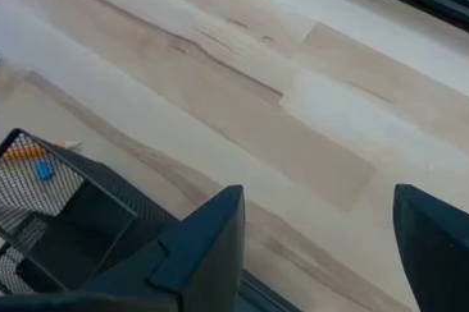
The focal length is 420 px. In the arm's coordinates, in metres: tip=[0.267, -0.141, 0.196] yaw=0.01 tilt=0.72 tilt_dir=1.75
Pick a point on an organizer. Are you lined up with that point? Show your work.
Organizer: at (49, 221)
Spot straight below the gripper: (344, 255)
Error right in the picture ~ -0.229 m
Error up in the picture ~ 0.023 m
Picture right, in the arm's axes = (cos(yaw), sin(yaw)) = (cos(0.01), sin(0.01)) = (1.000, 0.010)
Picture up, in the arm's axes = (-sin(yaw), cos(yaw)) = (-0.010, 1.000)
Move = error right * picture right + error up * picture up = -0.229 * (1.000, 0.010) + 0.023 * (-0.010, 1.000) = (-0.229, 0.021) m
Target = tip + move = (0.267, -0.141) + (-0.229, 0.021) = (0.038, -0.120) m
Length of the move = sqrt((-0.229)**2 + 0.021**2) = 0.230 m
Lined up (within 0.02 m)? 0.230 >= 0.02, so no
